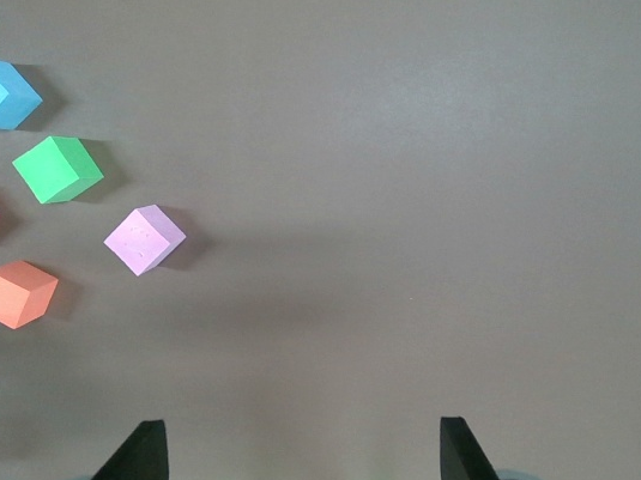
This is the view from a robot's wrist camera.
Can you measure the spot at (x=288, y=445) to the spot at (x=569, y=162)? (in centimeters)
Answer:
About 55.5cm, straight-line.
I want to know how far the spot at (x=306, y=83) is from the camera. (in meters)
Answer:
0.590m from the camera.
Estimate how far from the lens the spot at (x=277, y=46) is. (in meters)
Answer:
About 0.585m from the camera.
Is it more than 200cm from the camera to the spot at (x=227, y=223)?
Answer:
no
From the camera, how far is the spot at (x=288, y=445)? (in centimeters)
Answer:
It's 67.9cm away.
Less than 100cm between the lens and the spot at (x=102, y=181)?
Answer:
yes
